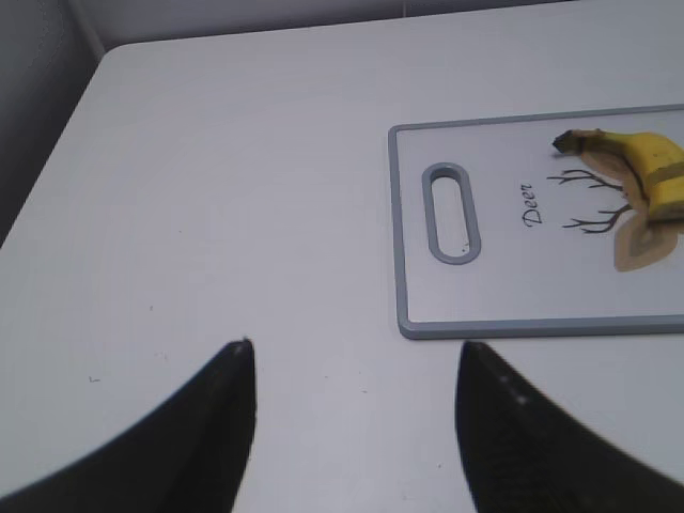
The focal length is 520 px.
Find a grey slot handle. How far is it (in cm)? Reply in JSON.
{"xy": [445, 170], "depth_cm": 46.5}
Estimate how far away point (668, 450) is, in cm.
30.7
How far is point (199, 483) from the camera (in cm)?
8.0
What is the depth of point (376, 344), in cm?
37.0
